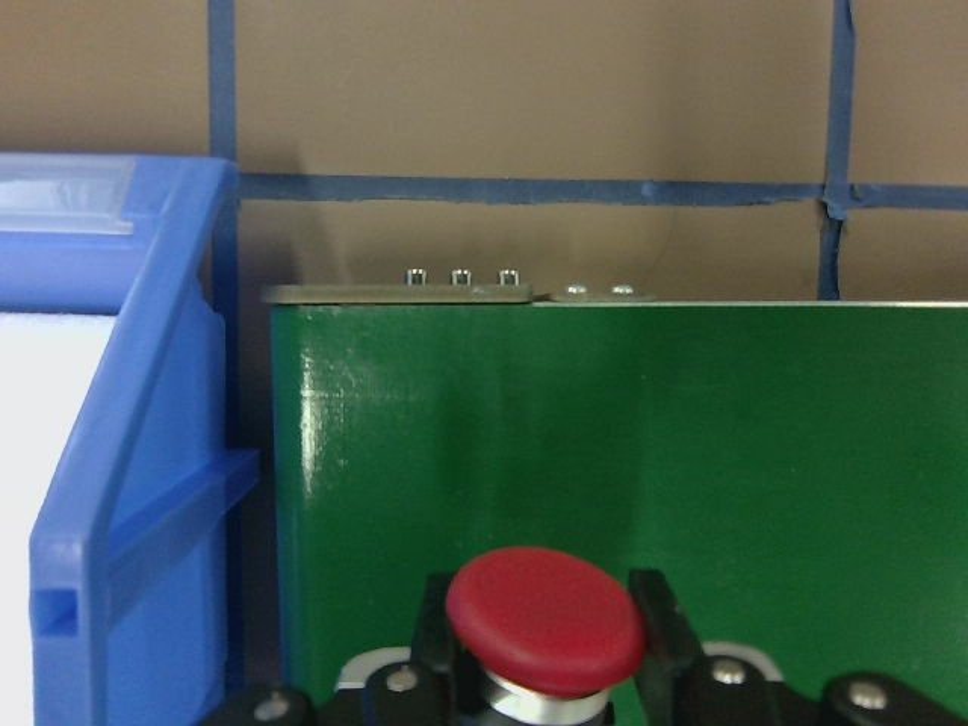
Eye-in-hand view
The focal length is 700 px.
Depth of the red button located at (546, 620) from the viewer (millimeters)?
129
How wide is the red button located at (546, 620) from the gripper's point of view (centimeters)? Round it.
4
